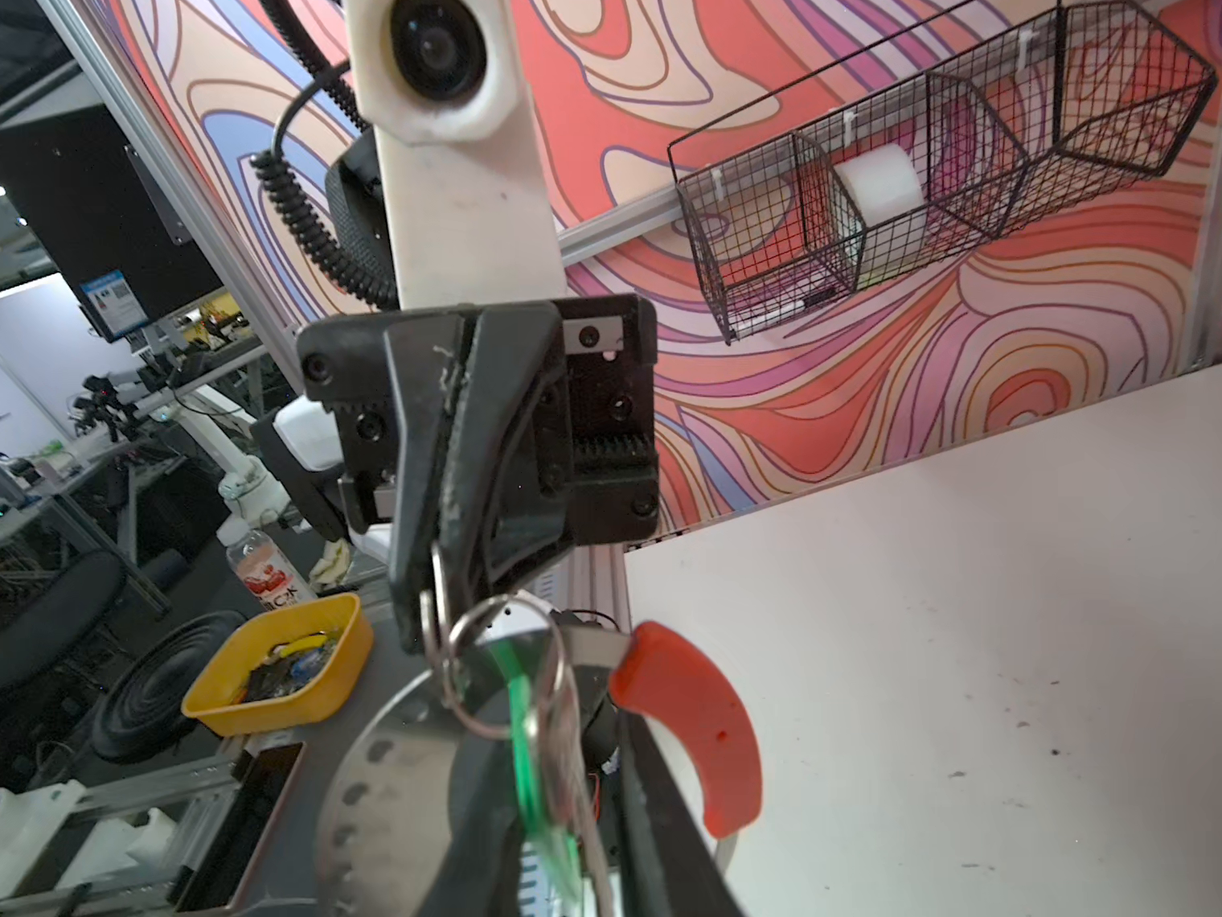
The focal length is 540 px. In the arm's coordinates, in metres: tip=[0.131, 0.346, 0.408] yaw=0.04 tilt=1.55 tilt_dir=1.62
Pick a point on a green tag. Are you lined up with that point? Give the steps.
Green tag: pixel (528, 766)
Spot straight below the gripper: (556, 747)
Offset right in the picture: about 0.001 m
Offset up in the picture: about -0.013 m
Picture right, in the arm's axes = (cos(yaw), sin(yaw)) = (cos(0.04), sin(0.04)) = (0.999, 0.040)
Picture up, in the arm's axes = (-sin(yaw), cos(yaw)) = (-0.040, 0.999)
Move = offset right * picture right + offset up * picture up = 0.001 * (0.999, 0.040) + (-0.013) * (-0.040, 0.999) = (0.002, -0.013) m
Goal = tip + move = (0.131, 0.346) + (0.002, -0.013) = (0.133, 0.333) m
Length of the move = sqrt(0.002^2 + (-0.013)^2) = 0.013 m
Lined up (within 0.02 m)? 0.013 < 0.02, so yes
